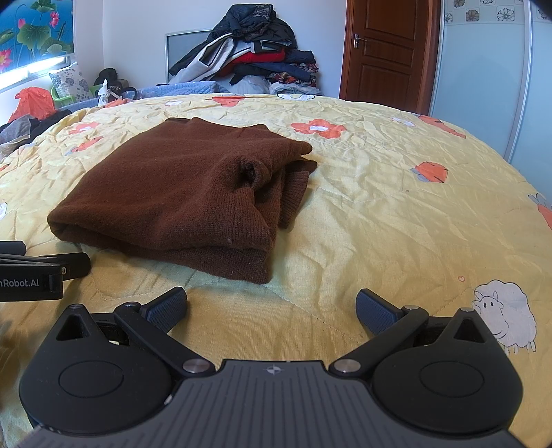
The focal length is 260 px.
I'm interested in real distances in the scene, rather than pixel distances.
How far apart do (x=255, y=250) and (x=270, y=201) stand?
4.0 cm

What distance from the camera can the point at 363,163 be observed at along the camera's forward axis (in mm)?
302

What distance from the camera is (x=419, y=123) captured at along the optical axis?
1.814 ft

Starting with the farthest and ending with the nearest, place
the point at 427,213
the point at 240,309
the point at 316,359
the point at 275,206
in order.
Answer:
the point at 427,213 > the point at 275,206 > the point at 240,309 > the point at 316,359

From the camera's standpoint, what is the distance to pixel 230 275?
0.162 metres

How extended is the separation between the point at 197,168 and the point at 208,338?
125mm

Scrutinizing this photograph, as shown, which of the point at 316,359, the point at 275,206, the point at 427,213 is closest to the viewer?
the point at 316,359

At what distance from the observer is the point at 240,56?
1.631 m

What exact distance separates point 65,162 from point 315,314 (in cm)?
45.2

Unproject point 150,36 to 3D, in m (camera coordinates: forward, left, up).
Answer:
(1.881, 1.300, 2.061)

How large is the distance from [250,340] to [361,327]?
0.216 ft

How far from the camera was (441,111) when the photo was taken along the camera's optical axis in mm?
1099

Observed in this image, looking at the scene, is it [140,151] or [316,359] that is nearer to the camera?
[316,359]

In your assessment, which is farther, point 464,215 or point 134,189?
point 464,215

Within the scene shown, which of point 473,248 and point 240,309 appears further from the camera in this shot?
point 473,248

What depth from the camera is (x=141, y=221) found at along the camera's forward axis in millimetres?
160

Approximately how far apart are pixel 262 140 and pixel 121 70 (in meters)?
3.044

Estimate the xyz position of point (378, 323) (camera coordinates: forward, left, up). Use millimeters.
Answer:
(108, -49, -43)

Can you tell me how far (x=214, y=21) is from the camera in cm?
180.4

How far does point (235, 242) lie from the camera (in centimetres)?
15.2

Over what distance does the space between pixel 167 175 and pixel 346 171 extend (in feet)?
0.634

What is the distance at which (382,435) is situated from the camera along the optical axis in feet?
0.110

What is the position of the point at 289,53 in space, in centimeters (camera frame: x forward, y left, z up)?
(174.6, -13.3, 147.3)
